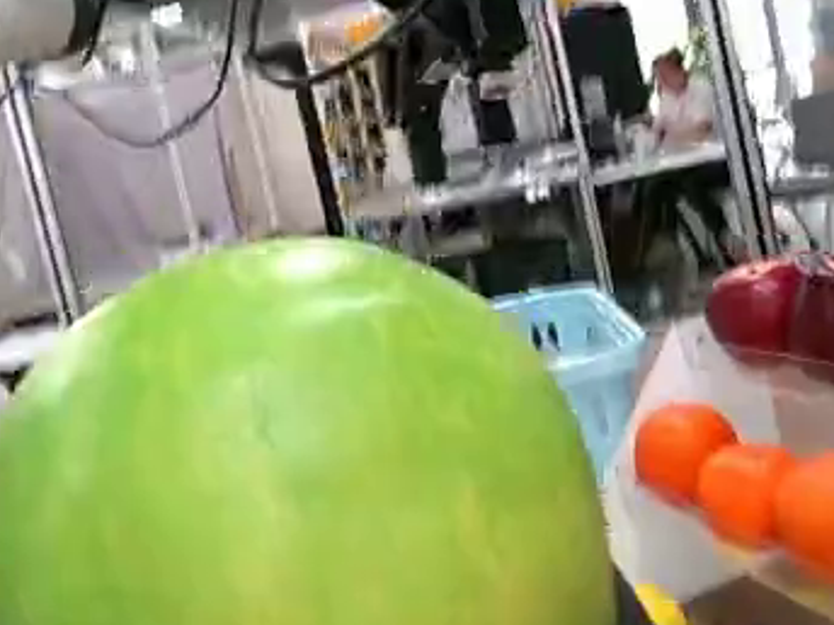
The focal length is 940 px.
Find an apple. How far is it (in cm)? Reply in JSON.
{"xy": [747, 311], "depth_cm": 66.4}
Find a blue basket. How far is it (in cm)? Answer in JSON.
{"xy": [575, 330], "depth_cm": 108.2}
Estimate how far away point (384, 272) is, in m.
0.118
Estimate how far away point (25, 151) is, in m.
1.616
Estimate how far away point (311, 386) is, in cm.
10.0
